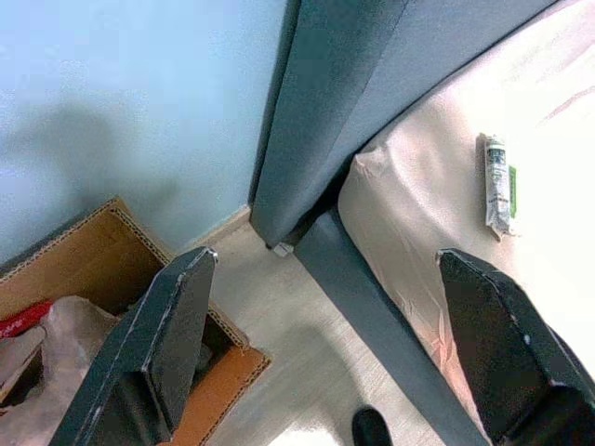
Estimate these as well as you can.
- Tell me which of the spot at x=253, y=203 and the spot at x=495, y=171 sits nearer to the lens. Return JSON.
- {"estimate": "spot at x=495, y=171"}
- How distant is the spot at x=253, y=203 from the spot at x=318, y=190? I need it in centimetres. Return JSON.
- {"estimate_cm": 18.9}
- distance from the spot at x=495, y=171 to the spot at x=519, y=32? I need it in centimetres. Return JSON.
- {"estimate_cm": 31.3}
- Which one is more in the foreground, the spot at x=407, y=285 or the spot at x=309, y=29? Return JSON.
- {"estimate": "spot at x=309, y=29"}
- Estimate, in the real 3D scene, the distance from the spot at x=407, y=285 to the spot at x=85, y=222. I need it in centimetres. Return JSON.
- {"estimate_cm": 39.0}
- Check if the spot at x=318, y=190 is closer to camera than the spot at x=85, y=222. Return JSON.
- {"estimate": false}
